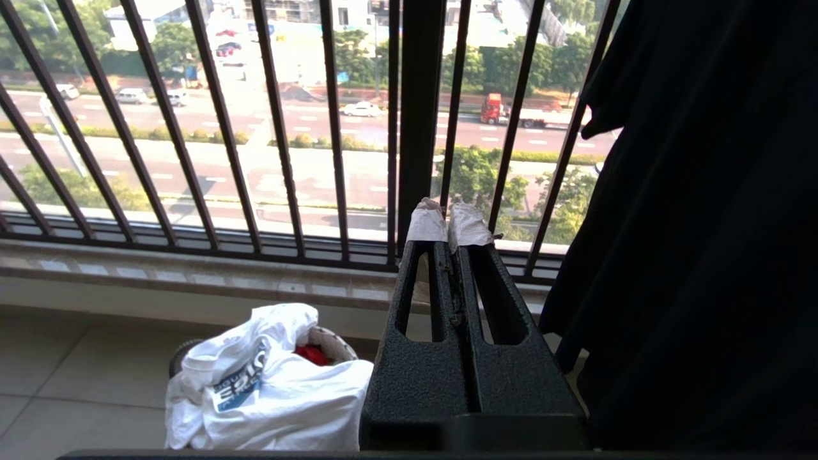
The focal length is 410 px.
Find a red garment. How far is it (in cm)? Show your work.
Location: (313, 353)
Opposite edges: (302, 346), (329, 361)
Apparent span = √((329 − 302)² + (361 − 346)²) = 31 px
Real span ≈ 7.3 cm
Distance from the camera = focal length × real span / apparent span = 410 × 7.3 / 31 = 96.5 cm
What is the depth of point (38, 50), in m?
0.878
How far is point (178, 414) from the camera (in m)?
0.842
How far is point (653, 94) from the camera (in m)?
0.409
